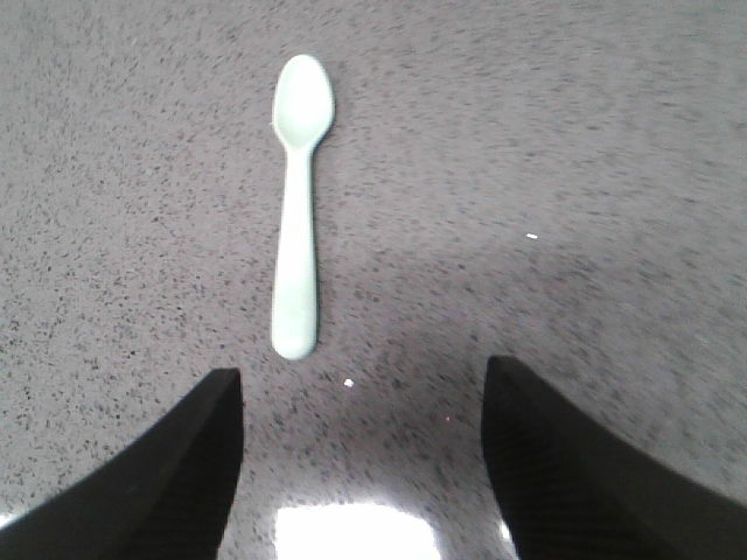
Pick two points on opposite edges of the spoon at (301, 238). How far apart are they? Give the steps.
True size ≈ 16.2 cm
Endpoints: (300, 358), (304, 55)
Apparent size = √((304 − 300)² + (358 − 55)²) = 303 px
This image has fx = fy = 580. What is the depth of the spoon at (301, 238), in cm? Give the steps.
Distance = focal length × true size ÷ apparent size = 580 × 16.2 ÷ 303 = 31.0 cm
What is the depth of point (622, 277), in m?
0.265
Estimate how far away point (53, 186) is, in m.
0.332
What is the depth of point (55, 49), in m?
0.364
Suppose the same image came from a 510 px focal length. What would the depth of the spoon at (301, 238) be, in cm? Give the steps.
Distance = focal length × true size ÷ apparent size = 510 × 16.2 ÷ 303 = 27.3 cm
